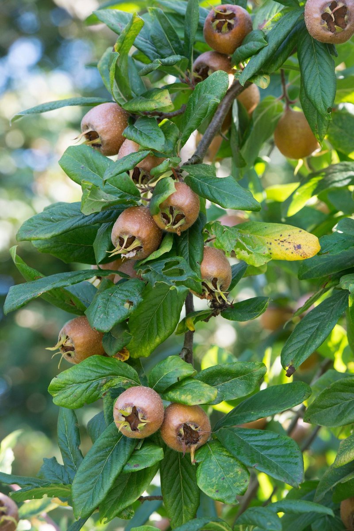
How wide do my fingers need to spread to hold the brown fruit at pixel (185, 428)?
0.040 m

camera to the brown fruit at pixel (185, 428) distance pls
0.649 m

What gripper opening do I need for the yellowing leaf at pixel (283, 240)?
0.028 m

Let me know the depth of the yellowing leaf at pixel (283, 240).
0.673 m

